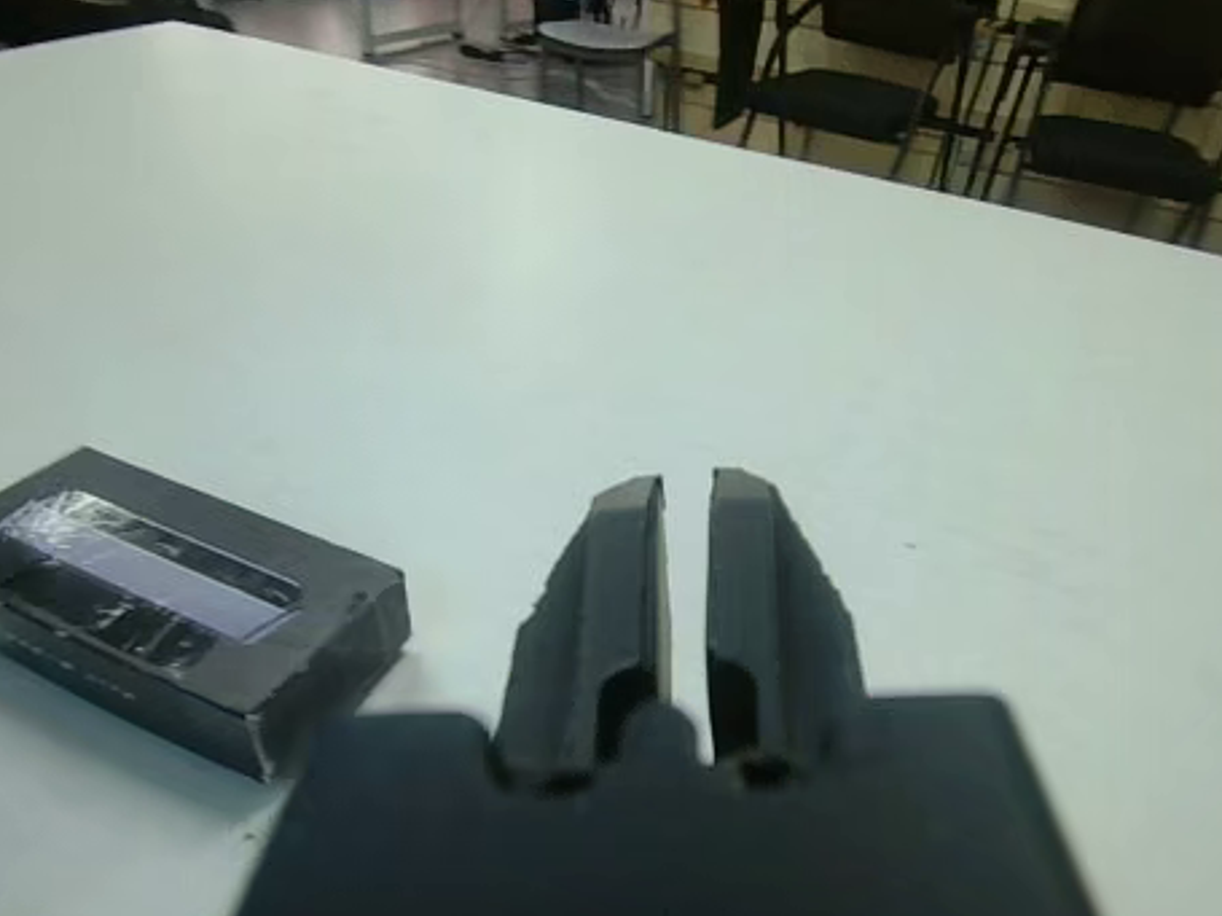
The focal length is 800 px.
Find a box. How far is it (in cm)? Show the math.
Location: (189, 613)
Edge pixels: (108, 710), (195, 493)
Size in pixels = √((195 − 108)² + (710 − 493)²) = 234 px
Actual size ≈ 6.3 cm
Distance from the camera = focal length × actual size ÷ size in pixels = 800 × 6.3 ÷ 234 = 21.5 cm
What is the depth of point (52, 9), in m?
1.904
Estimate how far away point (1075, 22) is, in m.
2.119
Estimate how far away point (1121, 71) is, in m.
2.114
